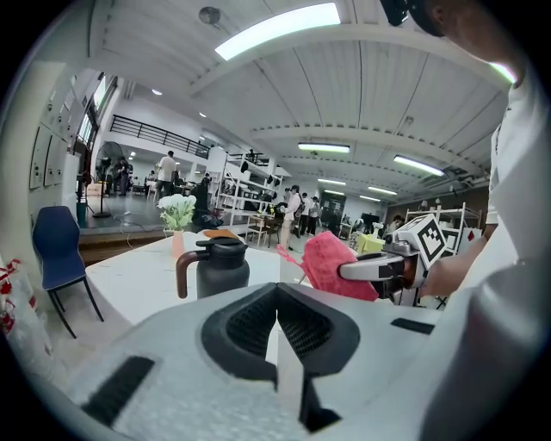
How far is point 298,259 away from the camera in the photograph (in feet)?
9.14

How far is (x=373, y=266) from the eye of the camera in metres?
0.17

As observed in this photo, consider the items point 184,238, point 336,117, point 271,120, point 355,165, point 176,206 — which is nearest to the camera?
point 176,206

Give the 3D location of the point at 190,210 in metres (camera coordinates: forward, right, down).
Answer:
(0.560, -0.406, -0.039)

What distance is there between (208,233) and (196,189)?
937 millimetres

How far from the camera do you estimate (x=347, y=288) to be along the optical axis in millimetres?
182

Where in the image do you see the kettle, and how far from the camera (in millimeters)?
[215, 267], 261 millimeters

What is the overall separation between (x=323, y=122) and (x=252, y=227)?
2786mm

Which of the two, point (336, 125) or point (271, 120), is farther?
point (271, 120)

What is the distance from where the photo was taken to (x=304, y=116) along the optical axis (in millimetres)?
2205

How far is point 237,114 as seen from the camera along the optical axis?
2.48 metres

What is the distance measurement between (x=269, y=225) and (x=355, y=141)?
2906mm

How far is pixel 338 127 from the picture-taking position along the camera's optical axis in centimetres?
222.2

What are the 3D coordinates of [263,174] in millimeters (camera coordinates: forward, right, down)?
(3648, -359, -1285)

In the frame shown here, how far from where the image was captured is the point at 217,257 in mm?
260

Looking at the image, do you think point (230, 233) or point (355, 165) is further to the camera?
point (355, 165)

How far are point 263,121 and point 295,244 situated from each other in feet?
11.06

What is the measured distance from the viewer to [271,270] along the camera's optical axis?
637 millimetres
